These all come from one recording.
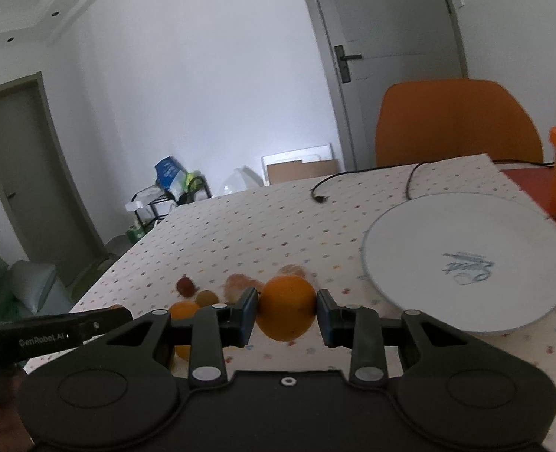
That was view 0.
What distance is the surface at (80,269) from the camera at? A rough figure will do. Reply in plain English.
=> The depth of the surface at (80,269) is 2.1 m.
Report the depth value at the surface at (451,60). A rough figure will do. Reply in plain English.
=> In camera coordinates, the surface at (451,60) has a depth of 1.1 m.
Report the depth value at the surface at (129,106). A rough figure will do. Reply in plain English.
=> The camera is separated from the surface at (129,106) by 1.7 m.
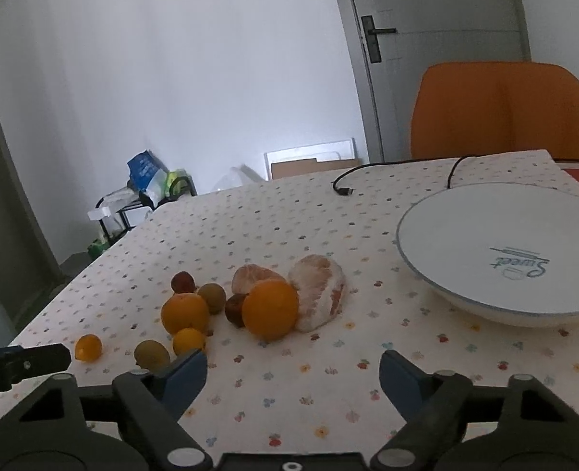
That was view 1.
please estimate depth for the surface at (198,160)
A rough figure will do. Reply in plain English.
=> Along the camera's viewing axis, the surface at (198,160) is 1.9 m out.
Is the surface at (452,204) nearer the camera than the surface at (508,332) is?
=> No
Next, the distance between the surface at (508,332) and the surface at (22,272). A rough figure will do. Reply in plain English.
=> From the surface at (508,332) to the surface at (22,272) it is 2.8 m.
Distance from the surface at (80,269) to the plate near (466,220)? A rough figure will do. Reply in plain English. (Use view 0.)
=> Between the plate near (466,220) and the surface at (80,269), the distance is 2.8 m.
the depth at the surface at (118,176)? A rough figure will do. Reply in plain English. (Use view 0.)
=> Looking through the camera, the surface at (118,176) is about 2.1 m away.
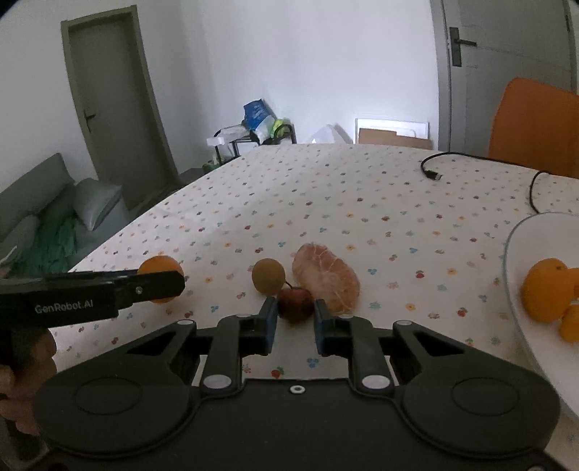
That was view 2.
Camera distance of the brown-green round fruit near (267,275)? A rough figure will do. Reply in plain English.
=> The brown-green round fruit near (267,275) is at a depth of 0.2 m.
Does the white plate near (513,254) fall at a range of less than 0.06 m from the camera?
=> No
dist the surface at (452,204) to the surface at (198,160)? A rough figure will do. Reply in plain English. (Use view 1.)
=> The segment joining the surface at (452,204) and the surface at (198,160) has a length of 1.7 m.
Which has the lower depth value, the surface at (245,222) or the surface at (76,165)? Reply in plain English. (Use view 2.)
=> Between the surface at (245,222) and the surface at (76,165), the one that comes first in depth is the surface at (245,222).
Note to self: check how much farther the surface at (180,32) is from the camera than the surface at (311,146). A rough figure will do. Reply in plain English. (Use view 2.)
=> Along the optical axis, the surface at (180,32) is offset behind the surface at (311,146) by 1.1 m.
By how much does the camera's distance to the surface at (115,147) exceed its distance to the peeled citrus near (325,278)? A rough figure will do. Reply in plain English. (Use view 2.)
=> From the camera, the surface at (115,147) is more distant than the peeled citrus near (325,278) by 1.7 m.
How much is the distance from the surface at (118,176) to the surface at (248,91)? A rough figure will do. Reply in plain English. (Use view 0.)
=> The real-world distance between the surface at (118,176) and the surface at (248,91) is approximately 1.4 m.
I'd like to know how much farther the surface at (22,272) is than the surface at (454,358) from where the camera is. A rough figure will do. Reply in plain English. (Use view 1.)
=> Along the depth axis, the surface at (22,272) lies beyond the surface at (454,358) by 1.9 m.
